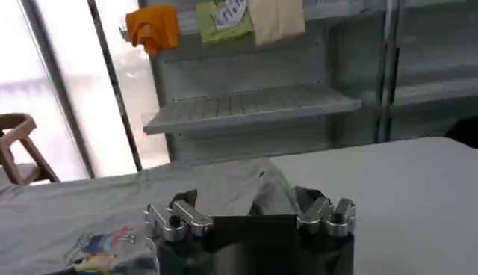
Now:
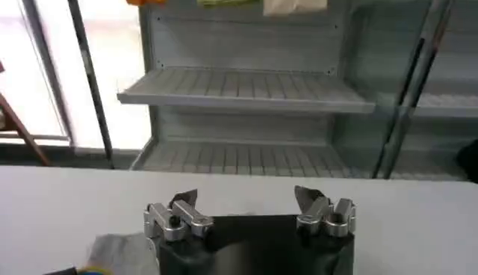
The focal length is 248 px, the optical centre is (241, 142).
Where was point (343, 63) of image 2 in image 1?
[329, 73]
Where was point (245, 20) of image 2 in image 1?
[239, 51]
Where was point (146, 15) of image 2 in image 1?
[156, 60]
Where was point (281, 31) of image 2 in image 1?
[271, 55]
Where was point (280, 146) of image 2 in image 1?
[287, 154]
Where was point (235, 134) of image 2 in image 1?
[245, 150]
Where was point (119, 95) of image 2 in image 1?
[144, 128]
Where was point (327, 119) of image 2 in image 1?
[325, 124]
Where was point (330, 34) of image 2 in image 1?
[313, 50]
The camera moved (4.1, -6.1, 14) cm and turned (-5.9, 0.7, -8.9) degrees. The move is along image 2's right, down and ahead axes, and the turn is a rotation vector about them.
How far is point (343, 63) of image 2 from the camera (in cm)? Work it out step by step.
Same point in image 1: (329, 73)
Lens distortion: small
With the camera's turn undone = (329, 73) rotated by (5.9, -0.7, 8.9) degrees = (340, 60)
Parallax in x = 340 - 343 = -3 px, too small to triangulate
Depth by eye ≈ 114.2 cm
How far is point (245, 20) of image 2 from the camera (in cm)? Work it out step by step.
Same point in image 1: (239, 51)
Lens distortion: small
With the camera's turn undone = (239, 51) rotated by (5.9, -0.7, 8.9) degrees = (253, 21)
Parallax in x = 253 - 245 = 8 px, too small to triangulate
Depth by eye ≈ 108.5 cm
